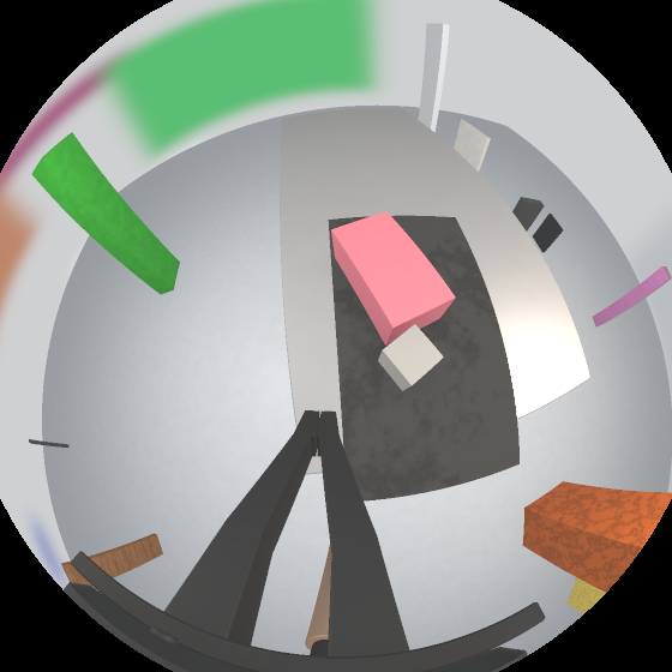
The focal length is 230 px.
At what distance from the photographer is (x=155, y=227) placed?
183.2 centimetres

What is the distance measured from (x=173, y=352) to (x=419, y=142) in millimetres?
1714

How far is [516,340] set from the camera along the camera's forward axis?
0.993ft

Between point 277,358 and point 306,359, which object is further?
point 277,358

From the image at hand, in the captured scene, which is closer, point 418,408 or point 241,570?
point 241,570

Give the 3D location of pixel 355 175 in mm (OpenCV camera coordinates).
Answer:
(47, -384, 464)

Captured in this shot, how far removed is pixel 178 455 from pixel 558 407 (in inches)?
94.66

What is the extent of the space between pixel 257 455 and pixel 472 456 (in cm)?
108.6

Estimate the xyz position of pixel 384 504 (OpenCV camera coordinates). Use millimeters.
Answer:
(239, 828, 914)

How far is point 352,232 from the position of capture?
0.308 m

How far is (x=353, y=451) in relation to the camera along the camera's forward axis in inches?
10.78

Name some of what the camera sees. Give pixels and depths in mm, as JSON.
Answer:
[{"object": "cube", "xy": [409, 358], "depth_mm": 256}, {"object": "box", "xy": [390, 275], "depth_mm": 278}]

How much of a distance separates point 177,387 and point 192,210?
5.828 ft

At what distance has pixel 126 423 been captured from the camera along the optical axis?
1.129 m

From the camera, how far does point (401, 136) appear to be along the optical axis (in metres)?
0.552

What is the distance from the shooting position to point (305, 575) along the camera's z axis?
77.5cm

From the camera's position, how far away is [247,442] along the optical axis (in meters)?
1.070

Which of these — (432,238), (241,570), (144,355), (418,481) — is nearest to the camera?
(241,570)
